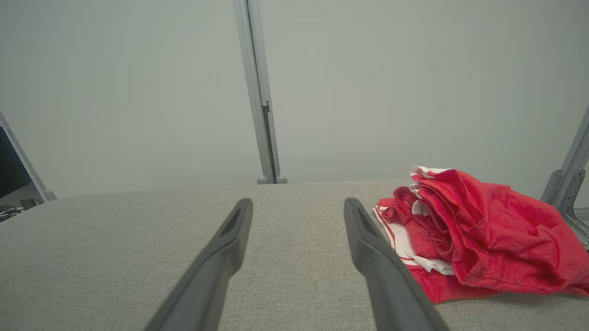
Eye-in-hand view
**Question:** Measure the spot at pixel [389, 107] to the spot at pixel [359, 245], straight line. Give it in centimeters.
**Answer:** Approximately 73.2 centimeters.

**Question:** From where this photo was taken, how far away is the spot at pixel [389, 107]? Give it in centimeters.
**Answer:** 70.4 centimeters from the camera.

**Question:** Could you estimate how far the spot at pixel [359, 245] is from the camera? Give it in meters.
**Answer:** Roughly 0.081 meters from the viewpoint.

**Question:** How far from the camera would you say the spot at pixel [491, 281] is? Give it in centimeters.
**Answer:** Around 20.4 centimeters.

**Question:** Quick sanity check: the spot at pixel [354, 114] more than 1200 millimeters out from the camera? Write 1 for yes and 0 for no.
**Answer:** 0

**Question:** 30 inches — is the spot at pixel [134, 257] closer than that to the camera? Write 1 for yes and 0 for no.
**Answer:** 1

